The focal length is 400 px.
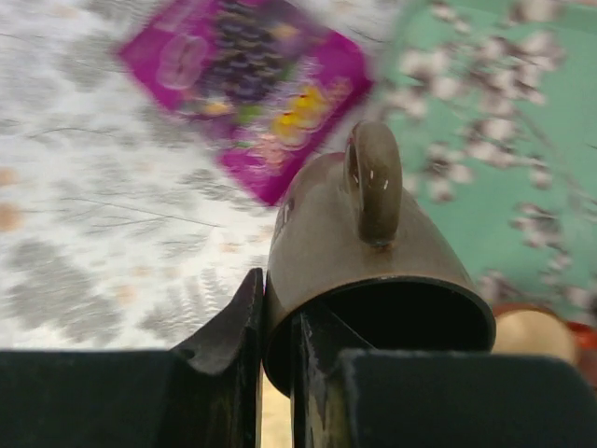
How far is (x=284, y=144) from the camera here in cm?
28.3

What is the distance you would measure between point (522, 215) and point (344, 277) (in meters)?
0.29

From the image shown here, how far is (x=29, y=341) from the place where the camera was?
37.6 cm

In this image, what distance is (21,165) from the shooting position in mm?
368

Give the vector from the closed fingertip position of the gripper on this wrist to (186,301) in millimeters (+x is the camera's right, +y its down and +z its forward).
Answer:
(-96, 51, 216)

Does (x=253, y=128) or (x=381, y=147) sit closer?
(x=381, y=147)

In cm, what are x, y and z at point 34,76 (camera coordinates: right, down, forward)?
(-24.6, -13.8, 36.2)

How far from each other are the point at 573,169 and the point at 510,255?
0.275 ft

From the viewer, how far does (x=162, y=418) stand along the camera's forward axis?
3.1 cm

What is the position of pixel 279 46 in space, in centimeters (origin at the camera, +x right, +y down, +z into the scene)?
(-1.4, -12.1, 27.5)

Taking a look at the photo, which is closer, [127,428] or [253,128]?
[127,428]

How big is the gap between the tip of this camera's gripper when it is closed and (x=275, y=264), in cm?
2.3

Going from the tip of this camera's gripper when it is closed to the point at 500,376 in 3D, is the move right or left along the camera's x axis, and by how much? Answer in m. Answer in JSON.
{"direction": "right", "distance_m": 0.025}

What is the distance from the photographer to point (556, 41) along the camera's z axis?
1.082 ft

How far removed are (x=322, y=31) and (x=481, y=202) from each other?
0.613 feet

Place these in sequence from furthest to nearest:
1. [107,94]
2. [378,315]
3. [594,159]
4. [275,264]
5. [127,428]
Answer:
[107,94] > [594,159] > [378,315] > [275,264] > [127,428]

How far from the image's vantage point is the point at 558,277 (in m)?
0.34

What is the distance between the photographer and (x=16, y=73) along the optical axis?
36.3 centimetres

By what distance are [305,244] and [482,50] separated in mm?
297

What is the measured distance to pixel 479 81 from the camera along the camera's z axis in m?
0.34

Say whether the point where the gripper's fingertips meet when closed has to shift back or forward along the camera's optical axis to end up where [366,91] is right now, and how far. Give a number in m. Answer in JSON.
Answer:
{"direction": "forward", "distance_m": 0.153}

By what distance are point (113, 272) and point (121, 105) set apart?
154 millimetres

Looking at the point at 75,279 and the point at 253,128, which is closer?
the point at 253,128

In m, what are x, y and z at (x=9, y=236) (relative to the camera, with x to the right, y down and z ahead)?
(-0.279, 0.012, 0.372)

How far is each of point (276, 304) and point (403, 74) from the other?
28.6cm

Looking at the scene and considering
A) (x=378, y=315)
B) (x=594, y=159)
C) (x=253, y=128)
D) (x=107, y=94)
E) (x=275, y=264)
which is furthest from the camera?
(x=107, y=94)

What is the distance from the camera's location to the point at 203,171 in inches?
14.07
